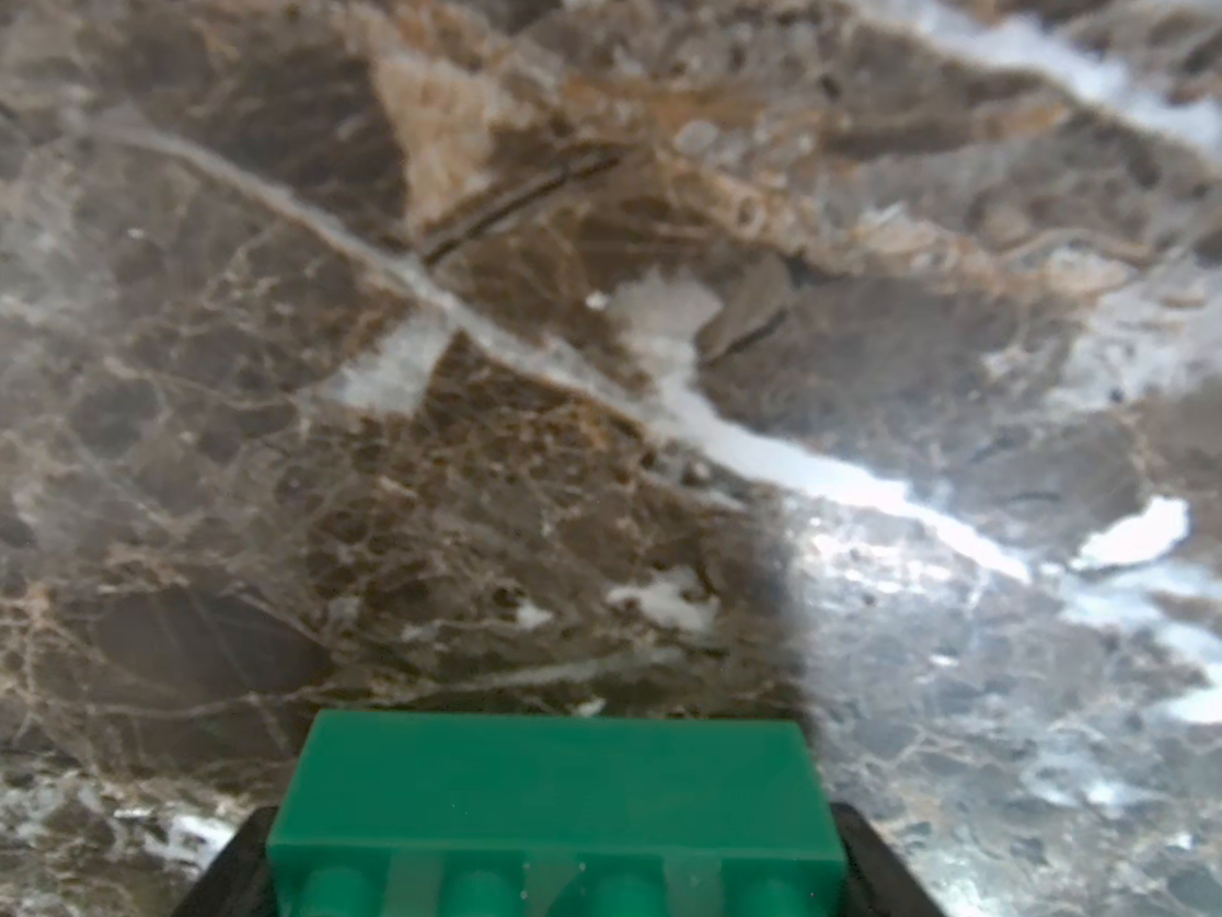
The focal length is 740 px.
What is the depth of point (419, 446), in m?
0.083
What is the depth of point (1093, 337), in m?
0.076
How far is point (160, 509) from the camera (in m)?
0.087
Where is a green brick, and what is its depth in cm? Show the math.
Position in the image: (580, 881)
Edge pixels: (278, 889), (835, 902)
Span in the image = √((835 − 278)² + (902 − 889)²) = 557 px
Actual span ≈ 6.1 cm
Distance = focal length × actual span ÷ span in the image = 740 × 6.1 ÷ 557 = 8.1 cm
